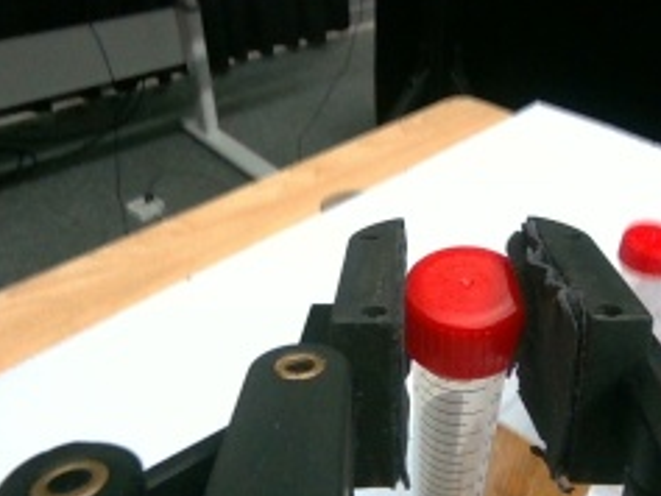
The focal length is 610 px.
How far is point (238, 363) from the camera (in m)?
0.33
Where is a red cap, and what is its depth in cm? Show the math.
Pixel: (461, 285)
Endpoints: (464, 249), (464, 377)
Apparent size = 377 - 249 = 128 px
Physical size ≈ 2.0 cm
Distance = focal length × physical size / apparent size = 610 × 2.0 / 128 = 9.5 cm
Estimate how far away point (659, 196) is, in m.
0.48
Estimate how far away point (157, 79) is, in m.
2.13
